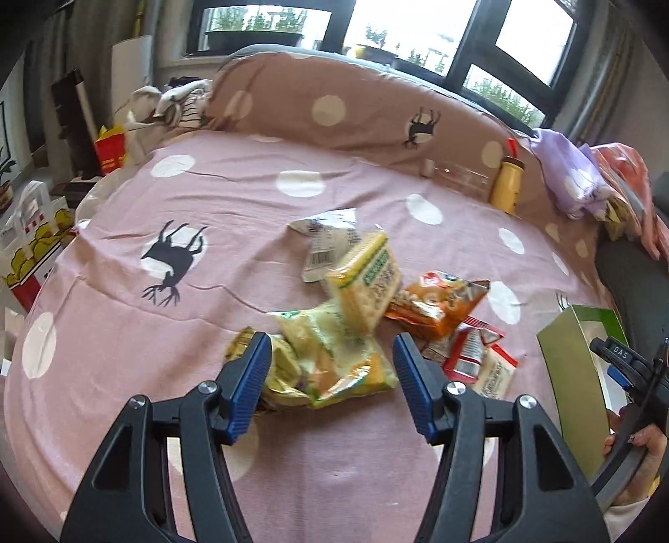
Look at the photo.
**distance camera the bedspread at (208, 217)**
25.8 centimeters.

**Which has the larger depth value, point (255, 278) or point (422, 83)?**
Point (422, 83).

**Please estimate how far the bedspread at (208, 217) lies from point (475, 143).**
57.1 centimeters.

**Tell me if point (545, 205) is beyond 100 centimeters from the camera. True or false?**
False.

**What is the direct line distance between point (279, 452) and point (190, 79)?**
71.7 centimeters.

